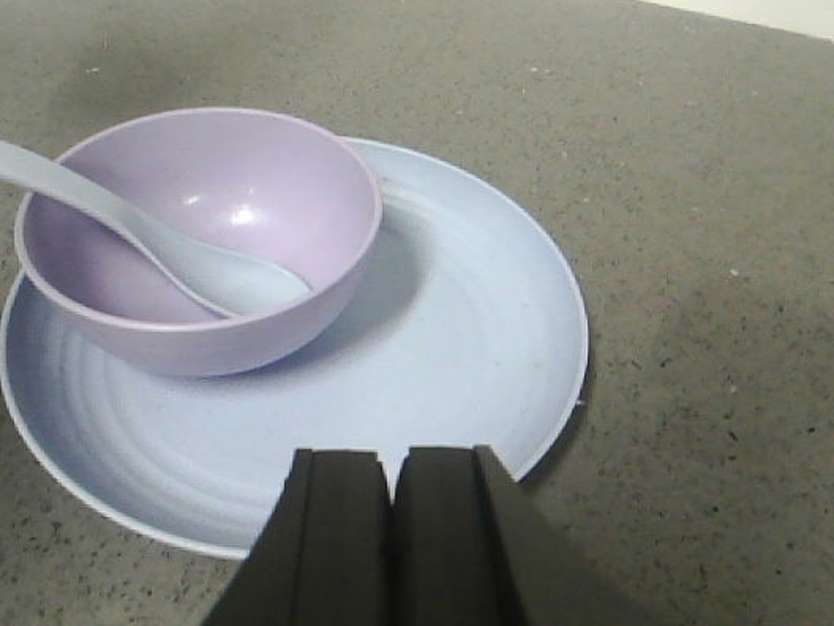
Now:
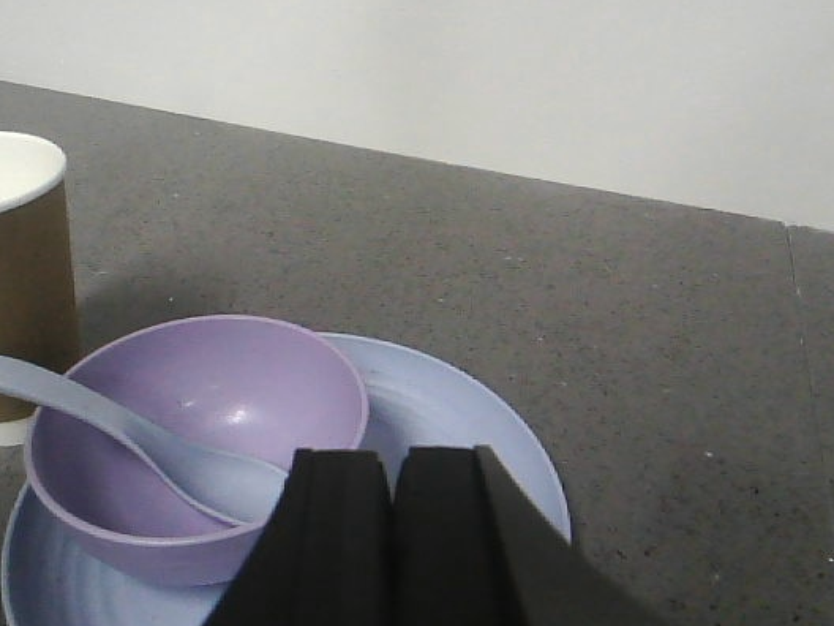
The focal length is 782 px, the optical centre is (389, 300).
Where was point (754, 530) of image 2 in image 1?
[775, 346]
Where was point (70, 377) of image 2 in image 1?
[61, 163]
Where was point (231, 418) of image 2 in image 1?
[235, 217]
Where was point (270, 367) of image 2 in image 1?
[277, 165]
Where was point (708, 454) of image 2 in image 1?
[734, 272]
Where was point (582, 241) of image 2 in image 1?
[614, 53]
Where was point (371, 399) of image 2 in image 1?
[386, 208]
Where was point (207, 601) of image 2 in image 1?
[213, 394]
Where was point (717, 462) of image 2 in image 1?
[743, 280]
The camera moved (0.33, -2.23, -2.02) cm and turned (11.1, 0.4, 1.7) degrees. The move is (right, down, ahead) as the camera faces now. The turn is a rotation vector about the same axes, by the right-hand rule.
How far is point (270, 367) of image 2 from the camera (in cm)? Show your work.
Same point in image 1: (277, 165)
Lens distortion: small
With the camera's turn undone = (277, 165) rotated by (-11.1, -0.4, -1.7) degrees = (271, 321)
Parallax in y = 321 - 367 = -46 px
Pixels from centre = 321 - 300 = 21 px
Depth = (focal length * move down - pixels from centre * move ahead) / parallax = (782 * (-2.23) - 21 * (-2.02)) / (-46) = (-1743.86 - (-42.42)) / (-46) = -1701.44 / (-46) = 37.0 cm
